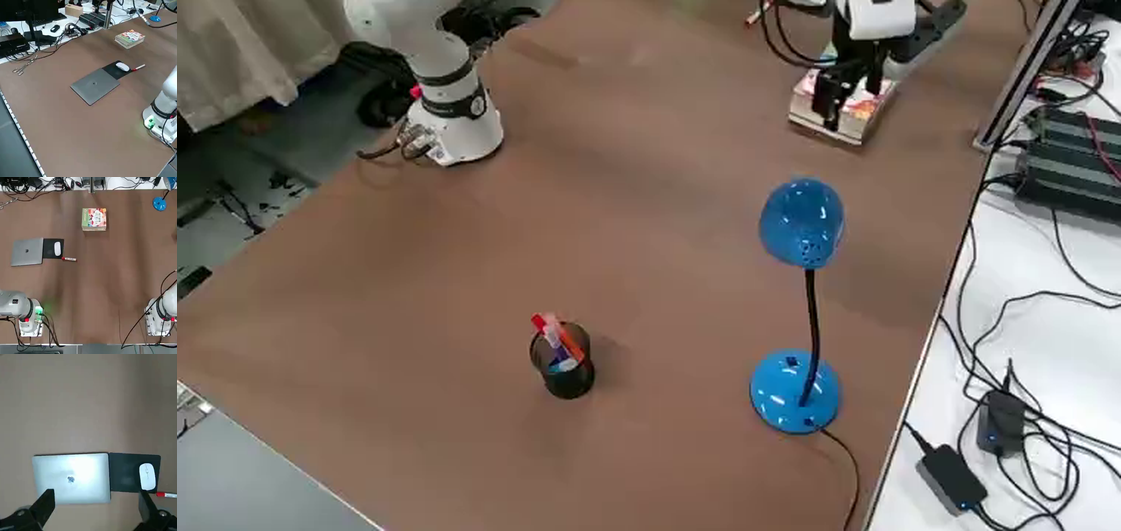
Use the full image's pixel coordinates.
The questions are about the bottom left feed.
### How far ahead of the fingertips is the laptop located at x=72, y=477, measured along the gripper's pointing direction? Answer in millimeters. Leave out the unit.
402

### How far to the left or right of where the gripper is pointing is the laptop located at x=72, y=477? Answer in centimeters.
13.2 left

